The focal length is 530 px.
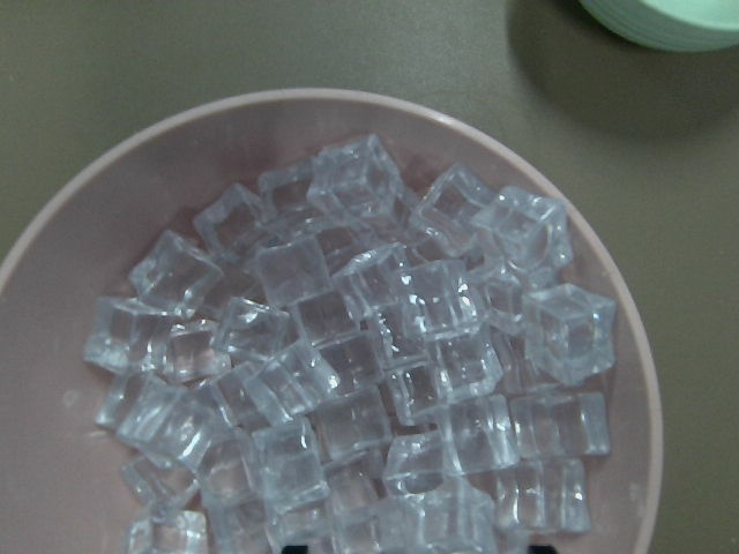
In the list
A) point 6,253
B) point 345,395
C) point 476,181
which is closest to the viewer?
point 476,181

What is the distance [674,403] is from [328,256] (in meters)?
0.18

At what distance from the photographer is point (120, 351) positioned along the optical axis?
19.4 cm

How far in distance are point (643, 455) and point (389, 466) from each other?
0.276ft

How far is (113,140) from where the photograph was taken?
0.843 ft

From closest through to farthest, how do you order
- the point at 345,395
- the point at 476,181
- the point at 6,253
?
the point at 476,181 → the point at 345,395 → the point at 6,253

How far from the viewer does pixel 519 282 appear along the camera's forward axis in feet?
0.57

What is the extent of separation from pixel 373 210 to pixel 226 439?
0.327 feet

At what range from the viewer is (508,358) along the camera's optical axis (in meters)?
0.19

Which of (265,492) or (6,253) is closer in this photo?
(265,492)

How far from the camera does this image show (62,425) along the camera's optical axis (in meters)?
0.18

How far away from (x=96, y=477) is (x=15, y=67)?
20.2cm

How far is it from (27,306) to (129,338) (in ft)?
0.12

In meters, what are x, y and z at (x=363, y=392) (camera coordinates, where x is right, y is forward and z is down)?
(-0.003, 0.201, 0.044)

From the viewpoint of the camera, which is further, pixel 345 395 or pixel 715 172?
pixel 715 172

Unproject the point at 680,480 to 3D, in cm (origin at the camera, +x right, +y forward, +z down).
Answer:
(14.4, 24.8, 9.6)

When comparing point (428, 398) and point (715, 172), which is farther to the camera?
point (715, 172)

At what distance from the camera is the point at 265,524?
191mm

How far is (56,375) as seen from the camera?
181 millimetres

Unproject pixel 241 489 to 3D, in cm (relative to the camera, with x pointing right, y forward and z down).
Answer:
(-4.7, 19.3, 7.8)

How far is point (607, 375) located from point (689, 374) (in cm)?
10.7

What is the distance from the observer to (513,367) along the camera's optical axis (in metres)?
0.19

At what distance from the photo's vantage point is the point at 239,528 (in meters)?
0.19
